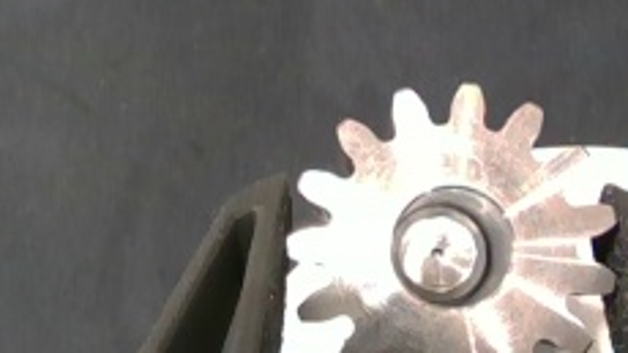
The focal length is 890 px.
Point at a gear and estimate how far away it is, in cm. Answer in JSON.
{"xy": [451, 247], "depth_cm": 11.2}
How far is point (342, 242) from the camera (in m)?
0.106
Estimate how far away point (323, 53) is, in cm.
17.0
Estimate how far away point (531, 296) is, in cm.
10.5
